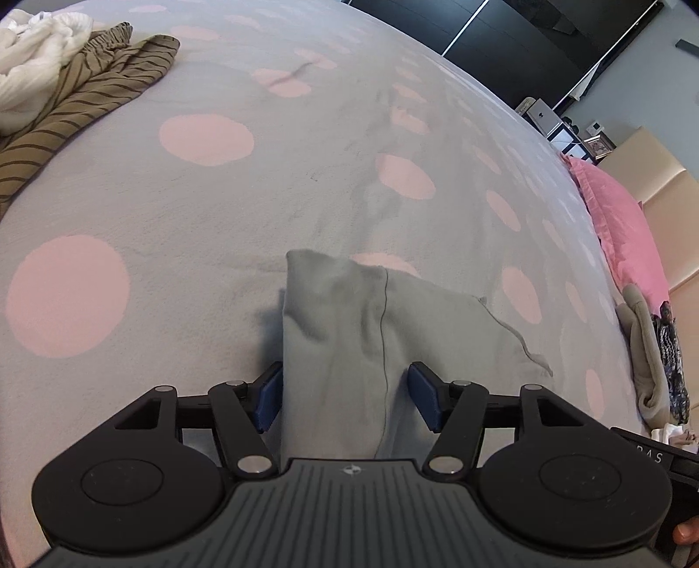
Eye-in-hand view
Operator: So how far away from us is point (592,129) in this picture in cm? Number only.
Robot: 152
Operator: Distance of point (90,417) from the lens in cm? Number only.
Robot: 10
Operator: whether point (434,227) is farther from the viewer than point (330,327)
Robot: yes
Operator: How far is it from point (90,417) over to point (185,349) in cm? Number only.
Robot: 6
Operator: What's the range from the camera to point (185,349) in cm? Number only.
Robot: 14
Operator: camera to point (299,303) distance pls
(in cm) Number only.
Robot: 15
